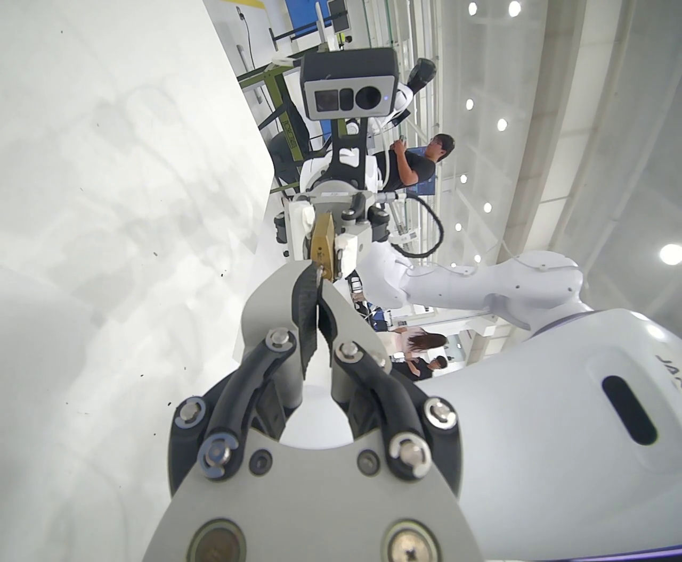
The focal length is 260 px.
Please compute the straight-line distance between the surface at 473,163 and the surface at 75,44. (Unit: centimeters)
556.4 centimeters

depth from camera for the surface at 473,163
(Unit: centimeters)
447.4 centimeters

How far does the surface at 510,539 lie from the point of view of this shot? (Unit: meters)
0.216 meters

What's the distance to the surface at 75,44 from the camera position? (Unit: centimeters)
16.4 centimeters

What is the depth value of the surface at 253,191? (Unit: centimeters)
44.6 centimeters

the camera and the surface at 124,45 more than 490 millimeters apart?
No

